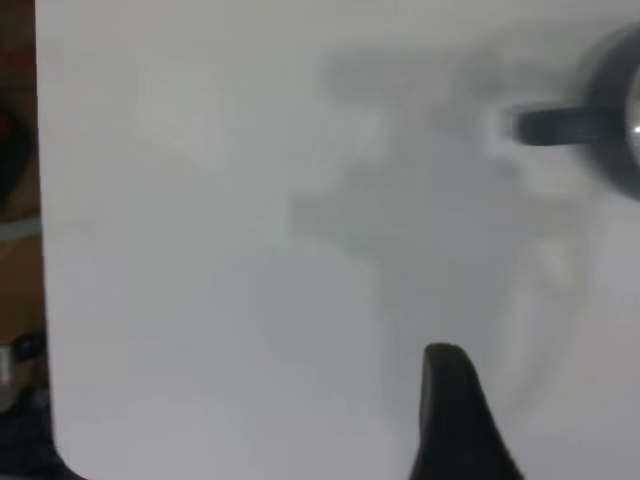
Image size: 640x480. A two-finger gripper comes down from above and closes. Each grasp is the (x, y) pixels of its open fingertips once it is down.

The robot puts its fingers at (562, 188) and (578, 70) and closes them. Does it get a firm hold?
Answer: Yes

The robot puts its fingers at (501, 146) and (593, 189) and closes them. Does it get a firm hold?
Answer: No

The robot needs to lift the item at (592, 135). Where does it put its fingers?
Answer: [[561, 168], [563, 89]]

